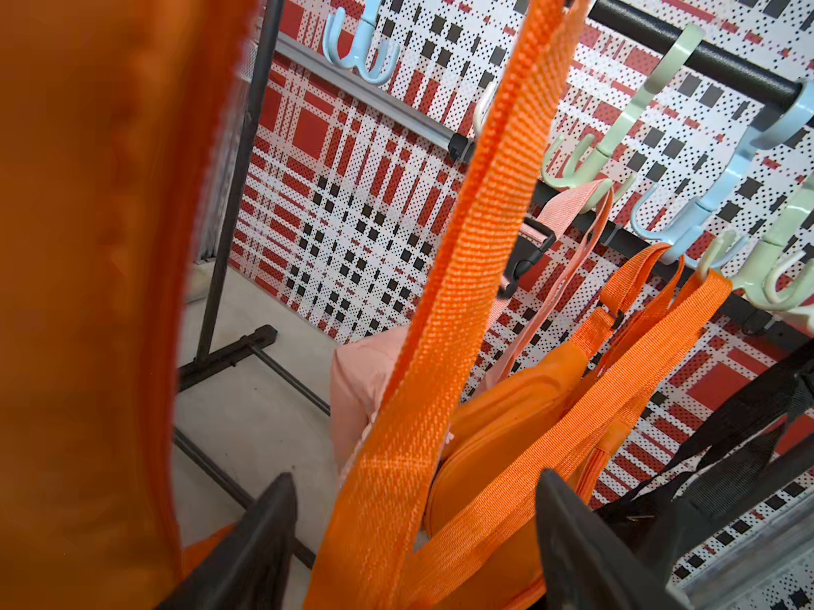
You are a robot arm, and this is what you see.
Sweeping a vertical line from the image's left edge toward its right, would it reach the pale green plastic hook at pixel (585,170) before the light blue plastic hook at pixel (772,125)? Yes.
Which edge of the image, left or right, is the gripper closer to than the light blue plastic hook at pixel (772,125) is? Left.
